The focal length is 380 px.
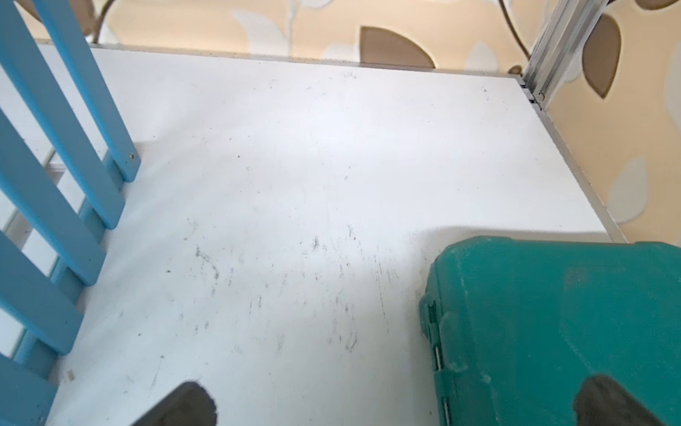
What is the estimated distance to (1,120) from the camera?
0.558 ft

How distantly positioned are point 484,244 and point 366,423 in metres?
0.114

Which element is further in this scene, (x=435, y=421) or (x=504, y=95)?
(x=504, y=95)

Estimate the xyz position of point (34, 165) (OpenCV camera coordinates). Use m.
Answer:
(-0.137, -0.021, 0.190)

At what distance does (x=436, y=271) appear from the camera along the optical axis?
0.716ft

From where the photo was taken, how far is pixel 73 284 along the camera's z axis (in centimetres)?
23.2

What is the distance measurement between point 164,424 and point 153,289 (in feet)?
0.562

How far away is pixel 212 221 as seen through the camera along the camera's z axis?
0.915 feet

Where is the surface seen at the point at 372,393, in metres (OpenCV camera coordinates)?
(0.020, 0.095, 0.219)

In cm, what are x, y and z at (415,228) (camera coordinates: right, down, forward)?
(6.1, 1.1, 29.0)

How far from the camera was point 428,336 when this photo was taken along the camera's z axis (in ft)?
0.747

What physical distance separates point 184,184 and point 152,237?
4.6 centimetres

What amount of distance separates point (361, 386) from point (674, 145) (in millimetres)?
321

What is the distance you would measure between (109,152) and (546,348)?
0.944 feet

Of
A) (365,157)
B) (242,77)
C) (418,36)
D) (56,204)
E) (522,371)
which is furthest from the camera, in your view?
(418,36)

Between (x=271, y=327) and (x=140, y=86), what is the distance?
0.836ft

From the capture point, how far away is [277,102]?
1.205 ft

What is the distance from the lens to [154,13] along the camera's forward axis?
384 millimetres

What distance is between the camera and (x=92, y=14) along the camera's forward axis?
38.0cm

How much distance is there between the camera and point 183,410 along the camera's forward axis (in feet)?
0.319

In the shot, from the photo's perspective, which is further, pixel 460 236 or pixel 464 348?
pixel 460 236

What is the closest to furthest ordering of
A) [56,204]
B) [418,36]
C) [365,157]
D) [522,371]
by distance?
[522,371]
[56,204]
[365,157]
[418,36]

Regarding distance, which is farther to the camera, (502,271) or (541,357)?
(502,271)
